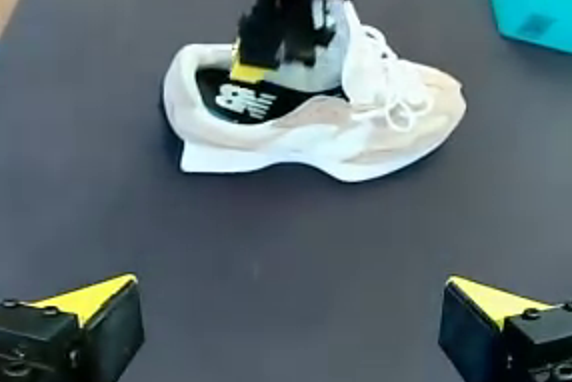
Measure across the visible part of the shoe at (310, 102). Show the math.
Actual size ≈ 23.6 cm
Opposite edges: (184, 143), (426, 66)
Size in the image = √((426 − 184)² + (143 − 66)²) = 254 px
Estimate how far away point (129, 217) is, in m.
0.36
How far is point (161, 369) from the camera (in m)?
0.31
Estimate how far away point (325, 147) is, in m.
0.36
